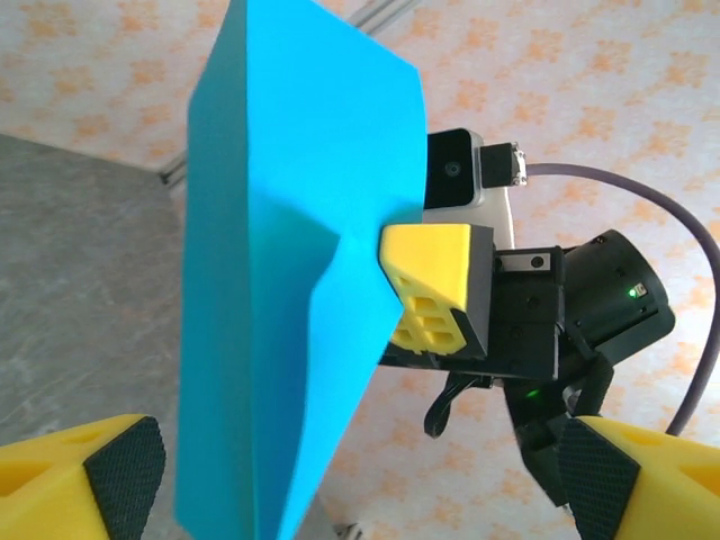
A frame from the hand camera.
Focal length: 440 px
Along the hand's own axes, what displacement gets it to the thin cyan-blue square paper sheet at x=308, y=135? 0.7 inches left, 1.9 inches up, 3.3 inches forward
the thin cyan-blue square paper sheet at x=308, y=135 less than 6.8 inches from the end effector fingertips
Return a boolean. true
